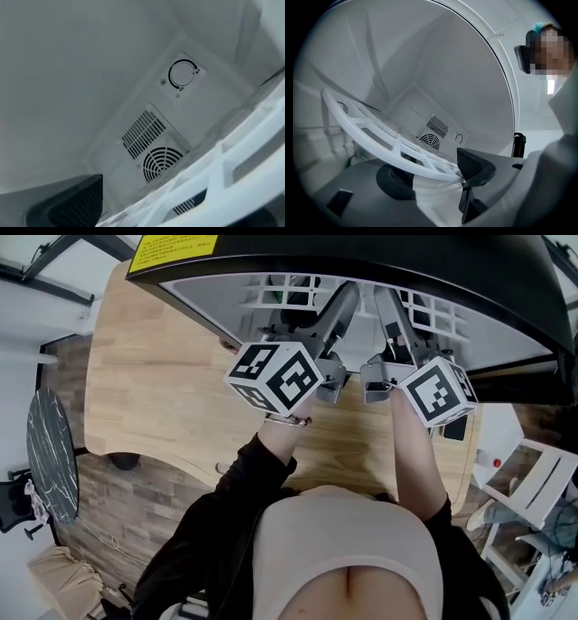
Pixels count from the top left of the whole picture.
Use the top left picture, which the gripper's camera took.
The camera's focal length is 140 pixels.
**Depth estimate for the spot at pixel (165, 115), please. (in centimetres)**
Its depth is about 21.1 cm.

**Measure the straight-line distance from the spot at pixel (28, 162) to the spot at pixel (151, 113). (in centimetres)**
Approximately 21.9 cm.

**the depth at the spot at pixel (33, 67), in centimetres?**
I'd estimate 10.7 cm.

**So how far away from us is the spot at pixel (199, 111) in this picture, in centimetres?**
18.5 cm or so.

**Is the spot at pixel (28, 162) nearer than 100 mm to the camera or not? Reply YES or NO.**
NO

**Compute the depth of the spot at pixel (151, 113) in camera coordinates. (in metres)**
0.224 m from the camera.

